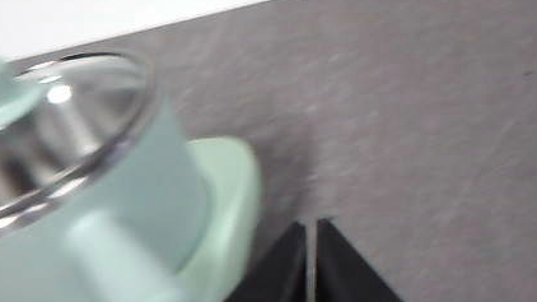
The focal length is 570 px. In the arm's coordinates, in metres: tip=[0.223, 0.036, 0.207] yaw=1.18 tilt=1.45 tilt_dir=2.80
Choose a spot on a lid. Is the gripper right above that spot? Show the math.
Lid: pixel (19, 133)
Going straight down, the gripper lands: below the picture
Gap right in the picture ≈ -0.172 m
Gap up in the picture ≈ 0.167 m
Picture right, in the arm's axes = (cos(yaw), sin(yaw)) = (cos(1.18), sin(1.18)) = (0.381, 0.925)
Picture up, in the arm's axes = (-sin(yaw), cos(yaw)) = (-0.925, 0.381)
Move = gap right × picture right + gap up × picture up = -0.172 × (0.381, 0.925) + 0.167 × (-0.925, 0.381) = (-0.220, -0.095) m
Goal = tip + move = (0.223, 0.036) + (-0.220, -0.095) = (0.003, -0.059) m
Distance to move = √((-0.220)² + (-0.095)²) = 0.240 m
Lined up (within 0.02 m)? 0.240 ≥ 0.02, so no
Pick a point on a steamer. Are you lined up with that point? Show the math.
Steamer: pixel (70, 233)
Going straight down, the gripper lands: below the picture
Gap right in the picture ≈ -0.140 m
Gap up in the picture ≈ 0.114 m
Picture right, in the arm's axes = (cos(yaw), sin(yaw)) = (cos(1.18), sin(1.18)) = (0.381, 0.925)
Picture up, in the arm's axes = (-sin(yaw), cos(yaw)) = (-0.925, 0.381)
Move = gap right × picture right + gap up × picture up = -0.140 × (0.381, 0.925) + 0.114 × (-0.925, 0.381) = (-0.159, -0.086) m
Goal = tip + move = (0.223, 0.036) + (-0.159, -0.086) = (0.064, -0.050) m
Distance to move = √((-0.159)² + (-0.086)²) = 0.181 m
Lined up (within 0.02 m)? 0.181 ≥ 0.02, so no
